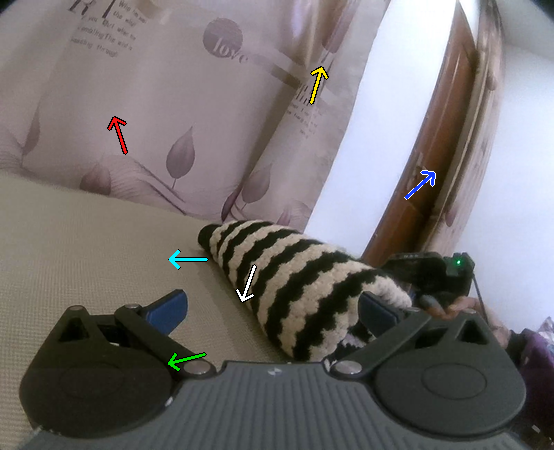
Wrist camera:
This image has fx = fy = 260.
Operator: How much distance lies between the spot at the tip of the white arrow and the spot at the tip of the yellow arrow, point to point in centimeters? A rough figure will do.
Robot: Around 45 centimetres
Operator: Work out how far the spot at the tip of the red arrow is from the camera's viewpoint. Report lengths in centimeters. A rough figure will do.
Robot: Around 33 centimetres
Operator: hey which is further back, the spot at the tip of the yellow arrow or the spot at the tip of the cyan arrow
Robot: The spot at the tip of the yellow arrow
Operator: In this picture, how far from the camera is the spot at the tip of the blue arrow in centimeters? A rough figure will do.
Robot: Around 106 centimetres
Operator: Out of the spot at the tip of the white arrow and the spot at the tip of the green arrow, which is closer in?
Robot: The spot at the tip of the green arrow
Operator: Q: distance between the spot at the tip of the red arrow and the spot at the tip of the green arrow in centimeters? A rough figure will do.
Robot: Around 41 centimetres
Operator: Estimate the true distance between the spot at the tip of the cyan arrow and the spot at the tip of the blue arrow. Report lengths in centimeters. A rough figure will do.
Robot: Around 124 centimetres
